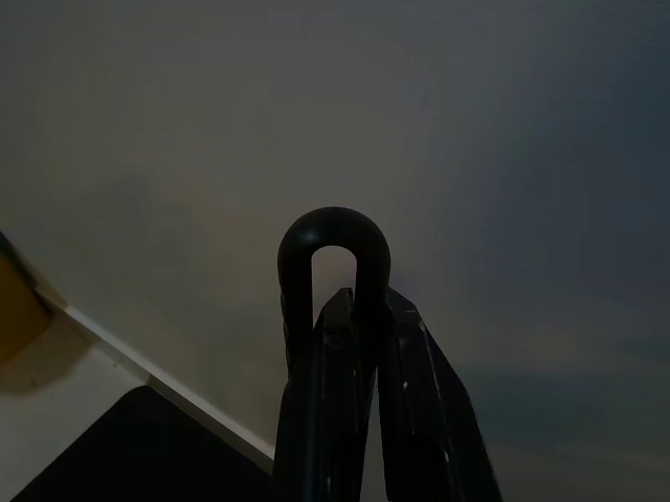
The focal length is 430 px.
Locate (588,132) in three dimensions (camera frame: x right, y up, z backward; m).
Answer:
(0.102, 0.048, -0.173)

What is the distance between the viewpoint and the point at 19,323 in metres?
0.860

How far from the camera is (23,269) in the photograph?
0.811 meters

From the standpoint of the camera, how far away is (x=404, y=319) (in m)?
0.085

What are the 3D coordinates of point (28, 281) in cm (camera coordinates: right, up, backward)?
(-62.6, -6.4, -85.2)

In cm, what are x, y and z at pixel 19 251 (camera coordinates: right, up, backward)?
(-57.8, -0.2, -76.2)

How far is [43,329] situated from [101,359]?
16.6 centimetres

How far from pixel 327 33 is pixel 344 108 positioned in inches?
1.41

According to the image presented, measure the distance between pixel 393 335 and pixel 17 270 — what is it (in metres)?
0.991

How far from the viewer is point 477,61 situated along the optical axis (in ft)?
0.577

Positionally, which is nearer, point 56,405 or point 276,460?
point 276,460

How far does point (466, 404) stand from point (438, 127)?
0.157 m

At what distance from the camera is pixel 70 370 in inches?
33.65

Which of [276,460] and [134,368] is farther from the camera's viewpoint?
[134,368]

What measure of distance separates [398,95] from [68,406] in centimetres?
90.2

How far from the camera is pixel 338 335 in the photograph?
0.084 metres

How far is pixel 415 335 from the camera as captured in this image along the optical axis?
8.0cm

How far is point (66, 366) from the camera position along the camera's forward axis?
861 millimetres

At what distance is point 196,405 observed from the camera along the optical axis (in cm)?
72.7

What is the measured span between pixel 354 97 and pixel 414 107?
0.031 meters
